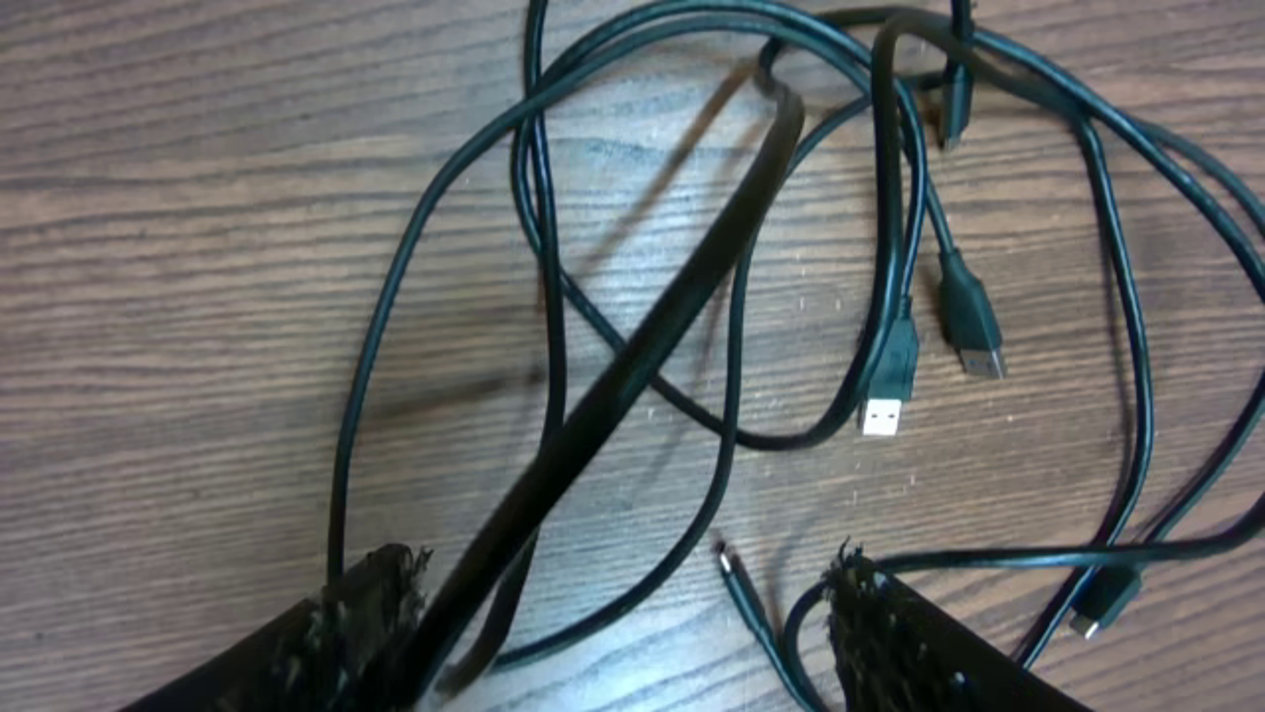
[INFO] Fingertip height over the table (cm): 11.5
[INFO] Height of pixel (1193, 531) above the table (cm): 0.0
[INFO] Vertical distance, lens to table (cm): 20.4
